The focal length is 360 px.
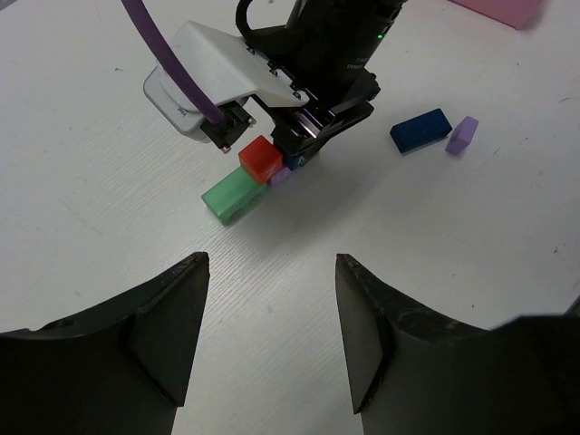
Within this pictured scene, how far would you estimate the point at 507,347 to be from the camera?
39 mm

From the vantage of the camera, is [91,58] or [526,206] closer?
[526,206]

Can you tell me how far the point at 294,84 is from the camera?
21.3 centimetres

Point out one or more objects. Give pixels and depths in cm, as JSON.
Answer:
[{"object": "blue bar", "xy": [420, 130], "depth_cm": 38.5}, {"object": "green bar", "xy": [234, 194], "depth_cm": 35.0}, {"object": "purple block", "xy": [462, 134], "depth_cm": 36.8}, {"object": "red cube", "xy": [261, 160], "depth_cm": 32.6}]

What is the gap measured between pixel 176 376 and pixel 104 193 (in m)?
0.323

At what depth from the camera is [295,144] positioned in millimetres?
221

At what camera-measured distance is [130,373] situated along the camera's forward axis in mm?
76

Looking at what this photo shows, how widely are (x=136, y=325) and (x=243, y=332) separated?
278 mm

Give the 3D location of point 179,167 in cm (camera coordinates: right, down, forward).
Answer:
(-11.2, -5.8, 38.6)

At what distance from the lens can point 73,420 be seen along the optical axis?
0.061m

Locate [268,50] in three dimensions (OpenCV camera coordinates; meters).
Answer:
(-0.009, -0.103, 0.214)

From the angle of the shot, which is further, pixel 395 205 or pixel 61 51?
pixel 61 51

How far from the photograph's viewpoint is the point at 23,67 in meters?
0.417

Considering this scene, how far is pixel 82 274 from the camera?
0.356 meters

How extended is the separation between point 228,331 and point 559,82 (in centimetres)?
47.3

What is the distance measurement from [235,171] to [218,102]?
18.3 cm

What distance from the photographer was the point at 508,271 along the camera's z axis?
36.1cm

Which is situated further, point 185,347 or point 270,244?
point 270,244
